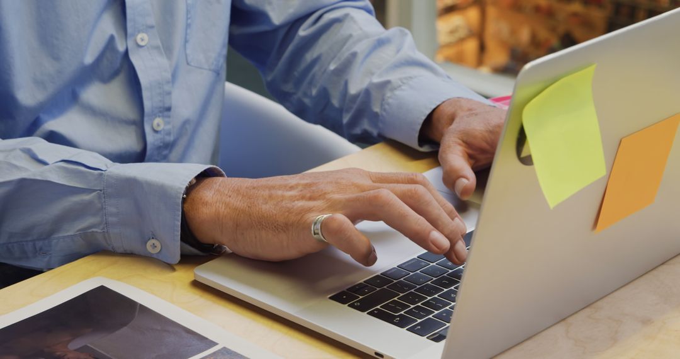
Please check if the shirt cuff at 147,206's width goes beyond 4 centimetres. yes
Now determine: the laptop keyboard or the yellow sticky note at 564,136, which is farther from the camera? laptop keyboard
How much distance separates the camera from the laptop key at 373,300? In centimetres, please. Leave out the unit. 76.6
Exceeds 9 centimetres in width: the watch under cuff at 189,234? no
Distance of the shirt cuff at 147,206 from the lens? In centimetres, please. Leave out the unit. 84.2
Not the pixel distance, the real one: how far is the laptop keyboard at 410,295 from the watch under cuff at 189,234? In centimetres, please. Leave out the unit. 17.1
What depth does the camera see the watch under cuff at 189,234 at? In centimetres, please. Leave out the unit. 83.7
